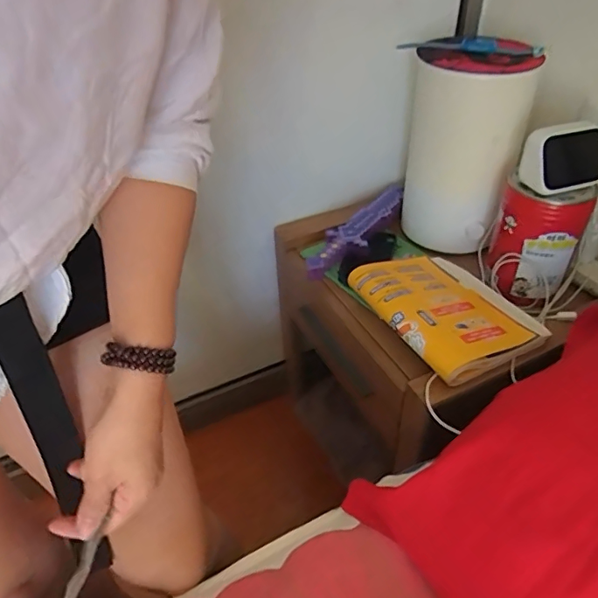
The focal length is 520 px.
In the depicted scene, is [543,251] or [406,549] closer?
[406,549]

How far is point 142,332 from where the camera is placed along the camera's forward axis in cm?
37.8

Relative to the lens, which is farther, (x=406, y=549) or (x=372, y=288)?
(x=372, y=288)

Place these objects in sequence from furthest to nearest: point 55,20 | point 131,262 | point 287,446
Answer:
point 287,446 → point 131,262 → point 55,20

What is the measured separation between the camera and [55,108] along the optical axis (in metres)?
0.25

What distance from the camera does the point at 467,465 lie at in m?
0.53

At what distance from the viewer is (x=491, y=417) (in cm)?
56.0

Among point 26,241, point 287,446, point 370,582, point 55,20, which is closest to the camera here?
point 55,20

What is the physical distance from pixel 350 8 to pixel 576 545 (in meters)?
0.82

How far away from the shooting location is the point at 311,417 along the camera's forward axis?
3.797ft

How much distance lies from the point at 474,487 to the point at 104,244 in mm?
408

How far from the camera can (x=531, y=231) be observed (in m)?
0.74

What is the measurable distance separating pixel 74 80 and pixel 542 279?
71.4 centimetres

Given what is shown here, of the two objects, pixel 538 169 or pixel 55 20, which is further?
pixel 538 169

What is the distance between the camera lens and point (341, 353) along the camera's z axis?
856 millimetres

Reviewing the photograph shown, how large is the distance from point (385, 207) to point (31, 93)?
0.77 meters

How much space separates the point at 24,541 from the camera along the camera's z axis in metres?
0.54

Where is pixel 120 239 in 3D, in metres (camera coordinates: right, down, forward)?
(-0.131, -0.043, 0.391)

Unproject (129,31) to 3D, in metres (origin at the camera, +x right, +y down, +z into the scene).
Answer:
(-0.080, -0.127, 0.259)

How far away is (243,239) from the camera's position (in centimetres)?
104.6

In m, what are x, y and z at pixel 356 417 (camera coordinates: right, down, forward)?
(0.125, 0.258, 1.102)

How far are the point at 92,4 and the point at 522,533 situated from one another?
502 mm

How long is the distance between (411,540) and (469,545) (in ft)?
0.19
